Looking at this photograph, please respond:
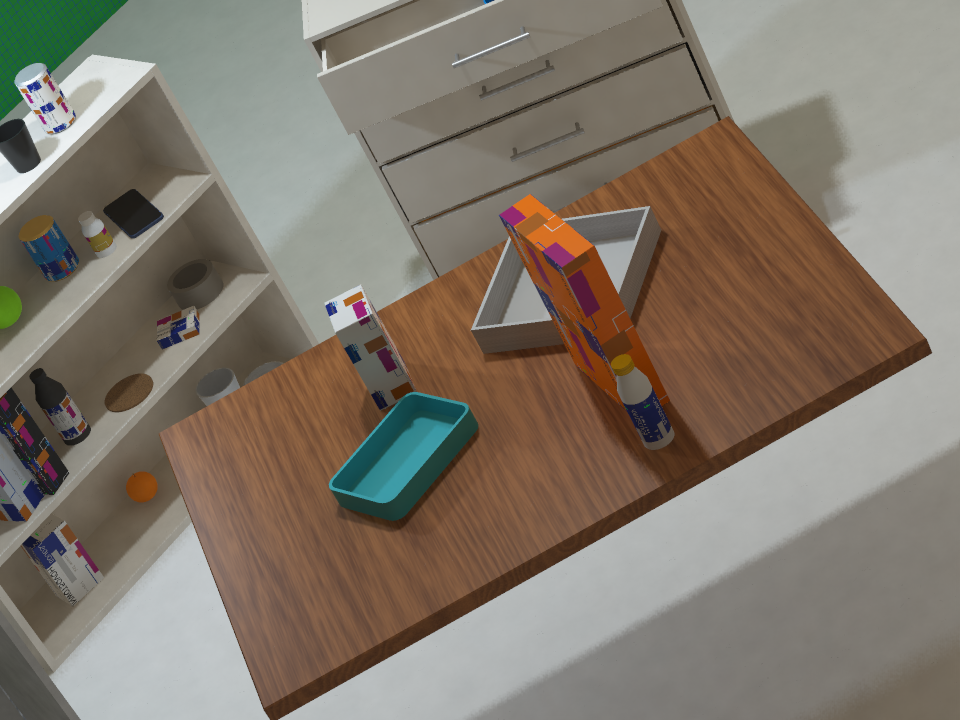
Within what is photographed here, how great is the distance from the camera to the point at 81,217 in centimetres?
504.8

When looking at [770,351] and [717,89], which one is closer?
[770,351]

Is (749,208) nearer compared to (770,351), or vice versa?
(770,351)

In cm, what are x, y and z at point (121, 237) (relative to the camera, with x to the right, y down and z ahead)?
(-68.4, -23.4, 511.0)

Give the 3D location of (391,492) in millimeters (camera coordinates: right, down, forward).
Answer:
(-130, 194, 3922)

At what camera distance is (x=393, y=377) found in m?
4.060

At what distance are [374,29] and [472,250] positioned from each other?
503 mm

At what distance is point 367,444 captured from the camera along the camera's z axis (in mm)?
3983

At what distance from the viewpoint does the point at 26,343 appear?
195.27 inches

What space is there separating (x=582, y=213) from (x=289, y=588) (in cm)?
82.2

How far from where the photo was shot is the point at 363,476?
13.050 ft

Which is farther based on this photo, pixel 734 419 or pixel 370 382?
pixel 370 382

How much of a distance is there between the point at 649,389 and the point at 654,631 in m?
0.903

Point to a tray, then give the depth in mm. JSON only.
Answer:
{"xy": [403, 455], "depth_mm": 3977}

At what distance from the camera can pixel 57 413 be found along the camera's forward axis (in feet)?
16.647

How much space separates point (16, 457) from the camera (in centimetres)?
497.2

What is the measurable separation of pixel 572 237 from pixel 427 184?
144.5 cm

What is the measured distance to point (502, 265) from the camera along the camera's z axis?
416.6 centimetres
